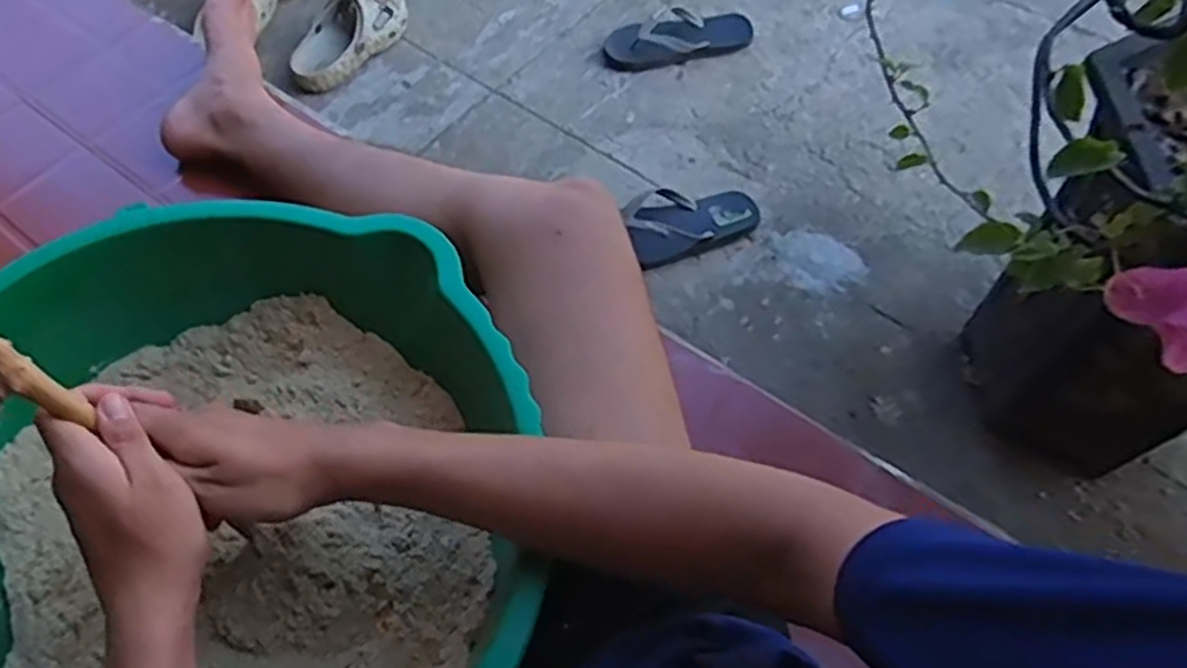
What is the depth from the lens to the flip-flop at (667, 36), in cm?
139.6
